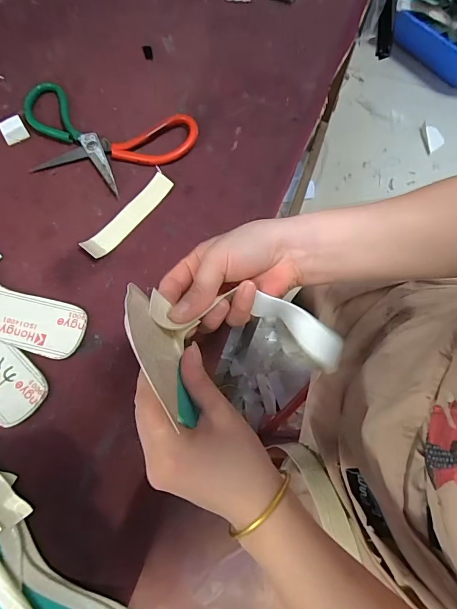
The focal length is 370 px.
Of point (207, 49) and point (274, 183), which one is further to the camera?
point (207, 49)

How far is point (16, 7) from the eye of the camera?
521 millimetres

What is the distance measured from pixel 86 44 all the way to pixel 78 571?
59.7cm

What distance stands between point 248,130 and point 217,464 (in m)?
0.381

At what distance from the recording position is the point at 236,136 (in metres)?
0.446

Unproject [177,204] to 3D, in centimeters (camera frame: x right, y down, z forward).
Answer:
(-5.6, -11.0, 40.9)

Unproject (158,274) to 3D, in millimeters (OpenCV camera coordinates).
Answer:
(-73, -31, 387)

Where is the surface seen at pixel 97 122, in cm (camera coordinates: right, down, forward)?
(-16.1, -22.3, 45.4)

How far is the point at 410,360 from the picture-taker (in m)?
0.351

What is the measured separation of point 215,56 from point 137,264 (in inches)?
12.19

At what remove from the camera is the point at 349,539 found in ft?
1.133

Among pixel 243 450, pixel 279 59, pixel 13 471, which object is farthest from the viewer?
pixel 279 59

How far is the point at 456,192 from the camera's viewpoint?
27.8 centimetres

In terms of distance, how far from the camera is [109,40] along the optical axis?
1.627 feet

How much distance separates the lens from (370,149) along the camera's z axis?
4.180 ft

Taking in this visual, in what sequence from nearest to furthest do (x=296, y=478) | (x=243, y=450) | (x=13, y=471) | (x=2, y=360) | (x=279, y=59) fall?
(x=243, y=450) → (x=13, y=471) → (x=2, y=360) → (x=296, y=478) → (x=279, y=59)

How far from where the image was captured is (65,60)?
0.483m

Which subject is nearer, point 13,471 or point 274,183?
point 13,471

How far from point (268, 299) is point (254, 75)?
1.143 ft

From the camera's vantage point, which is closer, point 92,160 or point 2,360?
point 2,360

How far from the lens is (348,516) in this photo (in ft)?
1.172

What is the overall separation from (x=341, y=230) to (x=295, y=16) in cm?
40.1

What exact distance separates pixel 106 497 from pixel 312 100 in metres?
0.498
